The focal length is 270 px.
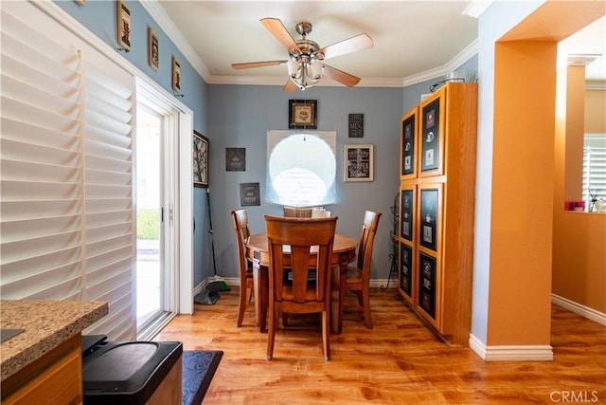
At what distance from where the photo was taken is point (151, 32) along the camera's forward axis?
1.92 metres

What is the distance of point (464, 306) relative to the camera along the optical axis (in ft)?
6.67

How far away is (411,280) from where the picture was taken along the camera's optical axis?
2.60m

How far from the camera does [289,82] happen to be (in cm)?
249

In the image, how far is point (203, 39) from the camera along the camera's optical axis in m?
2.47

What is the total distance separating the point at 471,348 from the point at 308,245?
150cm

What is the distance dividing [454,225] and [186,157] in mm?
2417

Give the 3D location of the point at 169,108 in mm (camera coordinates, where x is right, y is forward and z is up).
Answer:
(-1197, 2379, 837)

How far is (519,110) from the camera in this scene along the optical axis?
1.82 m

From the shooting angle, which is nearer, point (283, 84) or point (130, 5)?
point (130, 5)

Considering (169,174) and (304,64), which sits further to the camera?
(169,174)

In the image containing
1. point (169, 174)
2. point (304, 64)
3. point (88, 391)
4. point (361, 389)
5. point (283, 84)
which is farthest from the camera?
point (283, 84)

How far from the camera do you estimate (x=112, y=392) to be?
710 millimetres

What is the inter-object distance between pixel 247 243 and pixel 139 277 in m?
1.49

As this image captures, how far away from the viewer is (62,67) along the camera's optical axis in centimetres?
117

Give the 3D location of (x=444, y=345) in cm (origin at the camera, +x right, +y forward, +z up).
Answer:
(109, 205, -110)

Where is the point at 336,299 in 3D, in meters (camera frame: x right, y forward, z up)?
(0.28, 2.21, -0.80)

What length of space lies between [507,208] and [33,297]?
103 inches

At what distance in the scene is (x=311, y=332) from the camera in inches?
88.7

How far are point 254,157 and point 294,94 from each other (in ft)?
3.08

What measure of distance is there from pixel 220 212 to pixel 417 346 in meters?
2.51

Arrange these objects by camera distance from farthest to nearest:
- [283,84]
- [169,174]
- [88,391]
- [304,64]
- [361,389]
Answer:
[283,84] → [169,174] → [304,64] → [361,389] → [88,391]
